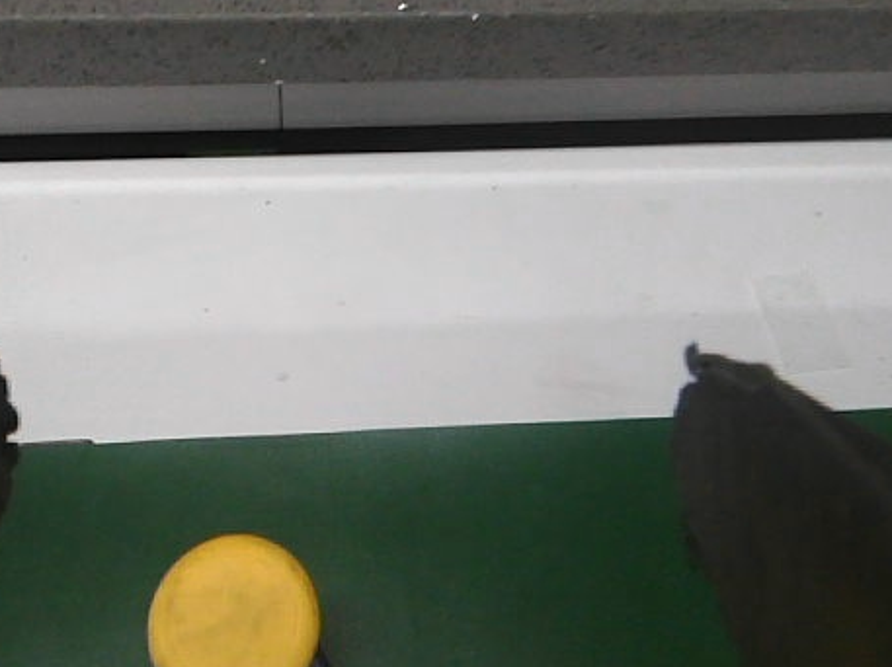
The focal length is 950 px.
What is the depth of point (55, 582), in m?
0.282
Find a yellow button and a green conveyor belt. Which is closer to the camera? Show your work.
Yellow button: pixel (235, 607), depth ≈ 22.8 cm
Green conveyor belt: pixel (498, 568), depth ≈ 28.7 cm
Comparison: 22.8 < 28.7
Answer: yellow button
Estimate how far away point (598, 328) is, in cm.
40.9
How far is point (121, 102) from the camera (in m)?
0.431
